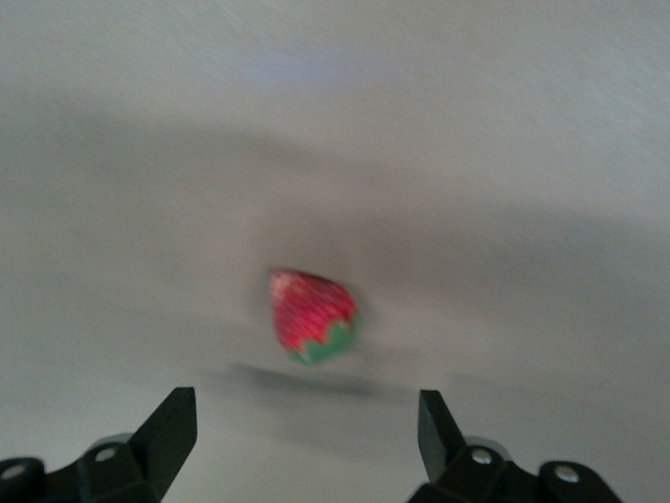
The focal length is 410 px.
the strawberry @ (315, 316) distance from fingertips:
46 mm
